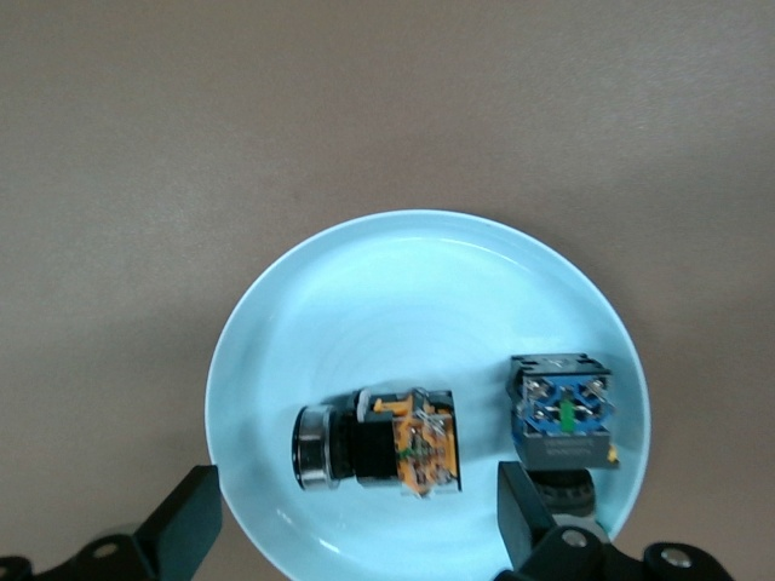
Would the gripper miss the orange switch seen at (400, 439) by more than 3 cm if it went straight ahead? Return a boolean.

false

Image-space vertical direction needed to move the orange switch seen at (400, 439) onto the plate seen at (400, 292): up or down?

up

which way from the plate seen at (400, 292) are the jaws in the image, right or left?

left

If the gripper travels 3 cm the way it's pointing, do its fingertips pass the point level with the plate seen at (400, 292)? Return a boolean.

false

